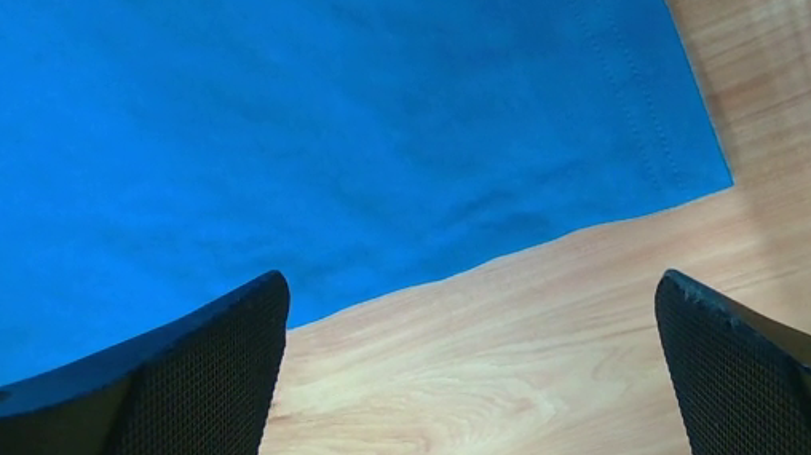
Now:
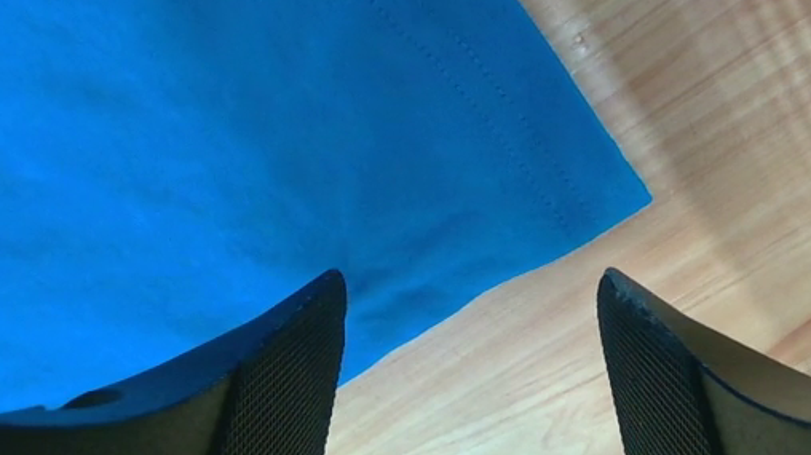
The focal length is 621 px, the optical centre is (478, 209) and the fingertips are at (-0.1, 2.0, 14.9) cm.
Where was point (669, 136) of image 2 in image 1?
[737, 144]
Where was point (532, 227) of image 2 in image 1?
[631, 185]
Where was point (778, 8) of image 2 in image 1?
out of view
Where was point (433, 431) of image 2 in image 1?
[505, 339]
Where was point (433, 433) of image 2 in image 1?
[505, 340]
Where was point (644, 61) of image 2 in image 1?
[727, 81]
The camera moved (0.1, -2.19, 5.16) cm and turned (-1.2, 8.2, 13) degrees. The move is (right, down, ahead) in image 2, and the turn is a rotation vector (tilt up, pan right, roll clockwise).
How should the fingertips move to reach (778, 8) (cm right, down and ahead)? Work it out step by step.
Same point in image 1: out of view, so can't triangulate
Depth ≈ 13.4 cm
Right of the camera = (x - centre x) * depth / focal length = (778 - 478) * 13.4 / 621 = 6.5 cm
Down from the camera = (y - centre y) * depth / focal length = (8 - 209) * 13.4 / 621 = -4.3 cm
From the fingertips = (right, down, depth) - fingertips = (6.5, -4.3, 13.4) - (-0.1, 2.0, 14.9) = (6.6, -6.3, -1.5) cm
Between the fingers? no
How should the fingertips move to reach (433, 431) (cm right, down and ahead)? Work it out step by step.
Same point in image 1: (505, 339)
Lens distortion: small
Without the rotation = (505, 339) rotated by (1.2, -8.2, -13) degrees = (444, 326)
Shift in y = 326 - 431 = -105 px
Pixels from centre = 326 - 209 = 117 px
Depth = (focal length * move down - pixels from centre * move ahead) / shift = (621 * (-2.19) - 117 * 5.16) / (-105) = (-1359.99 - 603.72) / (-105) = -1963.71 / (-105) = 18.7 cm
Right of the camera = (x - centre x) * depth / focal length = (433 - 478) * 18.7 / 621 = -1.4 cm
Down from the camera = (y - centre y) * depth / focal length = (431 - 209) * 18.7 / 621 = 6.7 cm
From the fingertips = (right, down, depth) - fingertips = (-1.4, 6.7, 18.7) - (-0.1, 2.0, 14.9) = (-1.3, 4.7, 3.8) cm
Between the fingers? no
